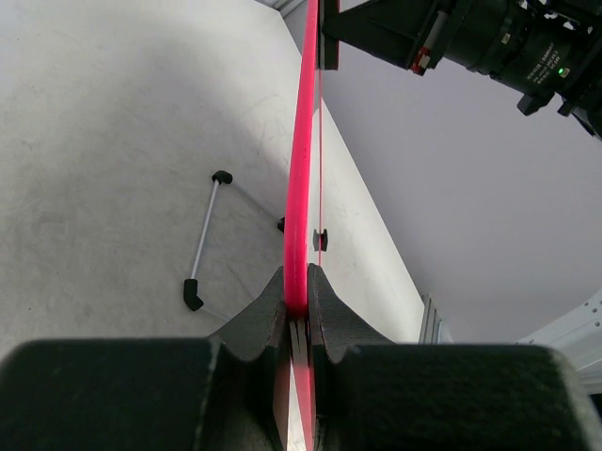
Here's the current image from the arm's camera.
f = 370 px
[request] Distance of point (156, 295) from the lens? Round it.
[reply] 27 cm
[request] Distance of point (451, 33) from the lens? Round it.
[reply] 29 cm
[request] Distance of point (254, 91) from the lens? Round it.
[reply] 52 cm
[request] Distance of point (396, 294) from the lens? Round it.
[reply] 70 cm
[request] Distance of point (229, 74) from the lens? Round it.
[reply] 48 cm
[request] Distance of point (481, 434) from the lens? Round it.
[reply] 3 cm
